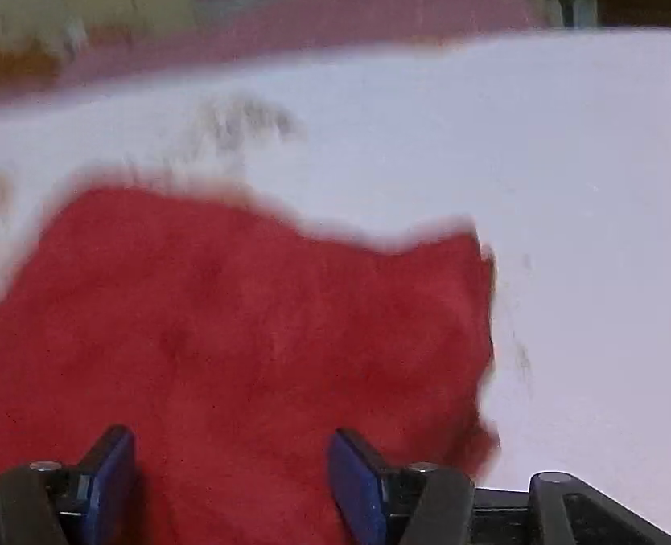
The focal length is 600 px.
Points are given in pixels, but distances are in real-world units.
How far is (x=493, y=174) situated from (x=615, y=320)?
0.16 metres

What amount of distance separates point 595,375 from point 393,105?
1.149ft

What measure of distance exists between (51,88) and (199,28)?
101.5cm

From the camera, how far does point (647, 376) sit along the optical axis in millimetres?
267

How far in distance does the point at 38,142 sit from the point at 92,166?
157 millimetres

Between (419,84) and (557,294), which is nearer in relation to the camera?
(557,294)

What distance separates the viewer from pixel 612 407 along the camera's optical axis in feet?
0.84

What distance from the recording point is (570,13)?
2.72 m

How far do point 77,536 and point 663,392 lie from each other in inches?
10.46

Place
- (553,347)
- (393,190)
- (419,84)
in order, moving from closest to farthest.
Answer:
1. (553,347)
2. (393,190)
3. (419,84)

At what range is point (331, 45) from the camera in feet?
5.02

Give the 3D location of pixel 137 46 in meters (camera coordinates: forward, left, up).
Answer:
(1.960, 0.675, 0.812)

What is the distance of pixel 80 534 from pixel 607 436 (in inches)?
9.11

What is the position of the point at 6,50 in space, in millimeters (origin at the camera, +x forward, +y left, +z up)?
(1898, 1187, 848)

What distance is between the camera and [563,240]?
1.165 ft

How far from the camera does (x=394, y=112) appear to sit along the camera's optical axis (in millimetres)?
540

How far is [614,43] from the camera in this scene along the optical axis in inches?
23.96

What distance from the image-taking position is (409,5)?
5.736 feet

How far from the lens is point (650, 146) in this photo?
433mm

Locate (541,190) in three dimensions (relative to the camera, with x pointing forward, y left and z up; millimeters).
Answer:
(400, -144, 56)

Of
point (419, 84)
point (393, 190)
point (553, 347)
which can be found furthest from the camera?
point (419, 84)

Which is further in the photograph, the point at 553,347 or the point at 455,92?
the point at 455,92

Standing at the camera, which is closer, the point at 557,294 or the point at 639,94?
the point at 557,294
